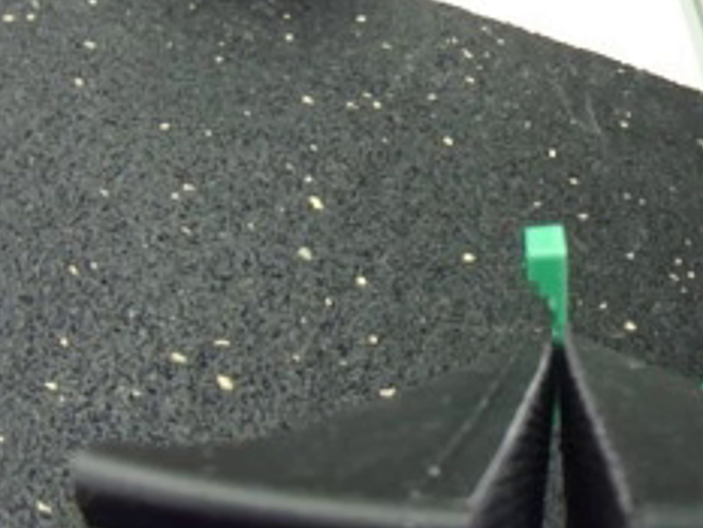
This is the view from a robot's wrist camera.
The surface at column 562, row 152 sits 14 inches from the camera.
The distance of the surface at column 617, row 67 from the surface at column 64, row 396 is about 15 inches.
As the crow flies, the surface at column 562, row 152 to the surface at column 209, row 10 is 8 inches.
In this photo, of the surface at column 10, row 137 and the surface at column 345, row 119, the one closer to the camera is the surface at column 10, row 137.
